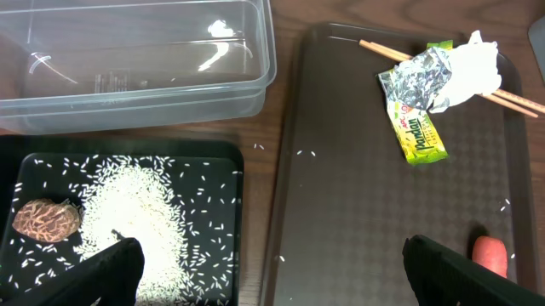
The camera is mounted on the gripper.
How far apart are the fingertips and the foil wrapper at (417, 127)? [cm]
roughly 31.2 centimetres
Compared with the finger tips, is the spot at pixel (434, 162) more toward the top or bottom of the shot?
top
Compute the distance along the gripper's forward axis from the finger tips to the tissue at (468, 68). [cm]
roughly 27.5 centimetres
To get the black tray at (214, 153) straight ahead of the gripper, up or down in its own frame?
down
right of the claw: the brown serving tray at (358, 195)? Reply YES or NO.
YES
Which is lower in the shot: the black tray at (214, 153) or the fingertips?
the fingertips
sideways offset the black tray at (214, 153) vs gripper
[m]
0.072 metres left
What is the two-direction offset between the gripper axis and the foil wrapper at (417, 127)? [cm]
17.8 centimetres right; 4.9 centimetres down
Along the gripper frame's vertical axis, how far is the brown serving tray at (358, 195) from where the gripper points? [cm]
11.6 centimetres down
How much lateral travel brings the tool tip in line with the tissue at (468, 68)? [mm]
236 millimetres right
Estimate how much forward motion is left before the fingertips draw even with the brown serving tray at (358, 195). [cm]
roughly 20.1 centimetres
